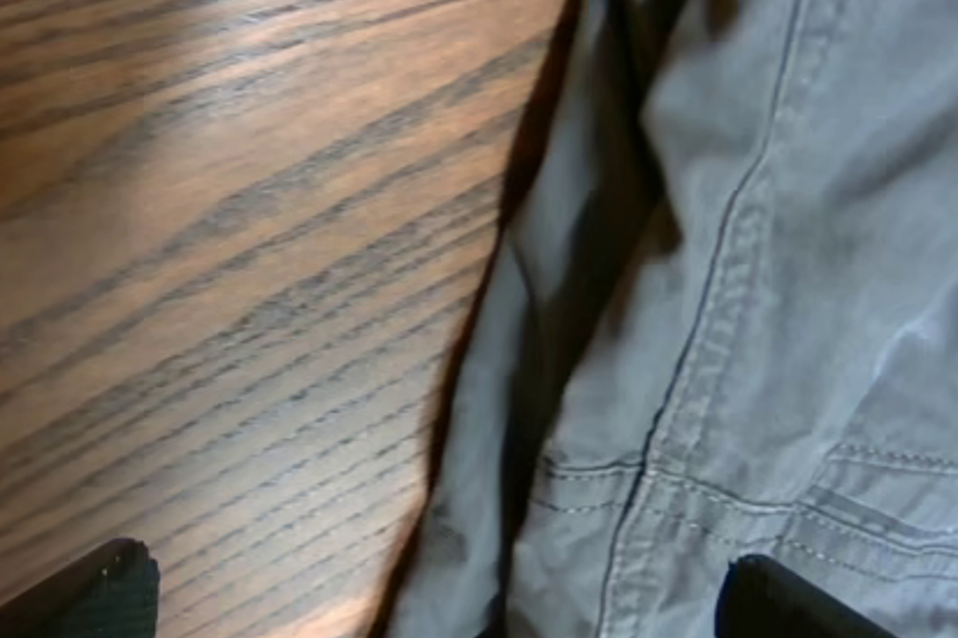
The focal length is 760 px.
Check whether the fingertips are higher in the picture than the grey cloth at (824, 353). No
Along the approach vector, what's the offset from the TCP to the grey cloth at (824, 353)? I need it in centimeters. Approx. 6.3 cm
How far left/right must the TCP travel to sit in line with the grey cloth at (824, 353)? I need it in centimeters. Right: 7.8 cm
